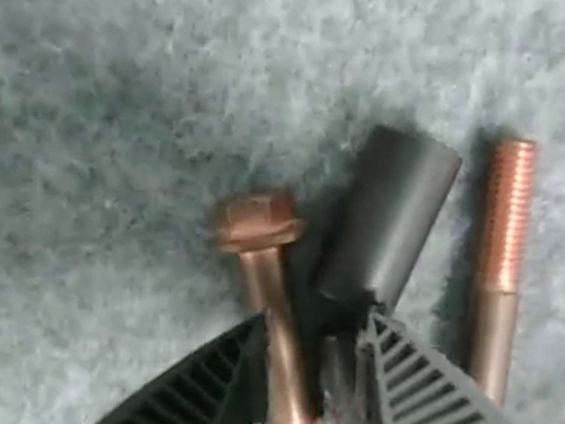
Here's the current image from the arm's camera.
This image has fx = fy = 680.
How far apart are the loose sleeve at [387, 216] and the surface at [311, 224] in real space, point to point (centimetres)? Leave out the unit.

1.9

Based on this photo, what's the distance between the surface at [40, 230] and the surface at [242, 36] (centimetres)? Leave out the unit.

5.6

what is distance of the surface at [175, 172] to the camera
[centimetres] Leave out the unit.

13.8

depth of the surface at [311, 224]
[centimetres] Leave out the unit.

13.8

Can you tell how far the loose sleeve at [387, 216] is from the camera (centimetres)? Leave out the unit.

12.4

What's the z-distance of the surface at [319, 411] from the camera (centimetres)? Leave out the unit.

13.6

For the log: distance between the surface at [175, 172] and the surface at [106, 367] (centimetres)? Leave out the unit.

4.3

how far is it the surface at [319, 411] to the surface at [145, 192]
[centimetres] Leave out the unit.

5.6

